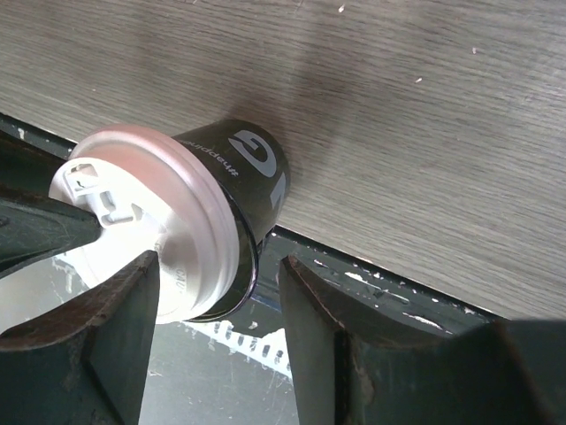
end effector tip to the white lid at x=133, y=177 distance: 5 centimeters
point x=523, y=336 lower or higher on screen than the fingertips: lower
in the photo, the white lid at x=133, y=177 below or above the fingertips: above
